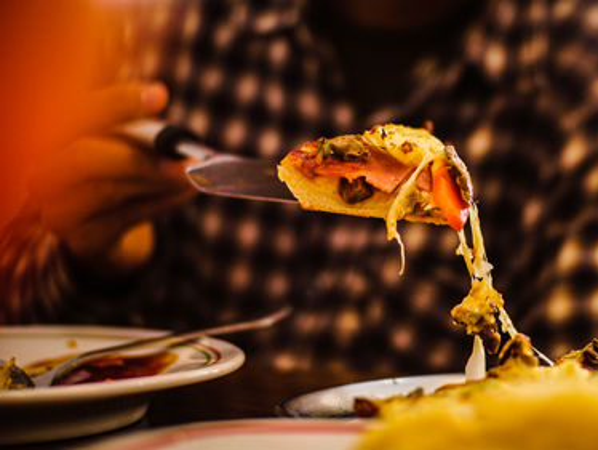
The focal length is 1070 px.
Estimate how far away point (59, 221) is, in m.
0.86
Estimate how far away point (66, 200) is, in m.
0.84
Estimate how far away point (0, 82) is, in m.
0.69
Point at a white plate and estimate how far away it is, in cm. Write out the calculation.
Position in the image: (362, 389)
Edges: (282, 410), (462, 373)
Apparent size = sqrt((462 - 282)**2 + (410 - 373)**2) = 184 px
Actual size ~ 10.0 cm
Distance from the camera = focal length * actual size / apparent size = 1070 * 10.0 / 184 = 58.2 cm
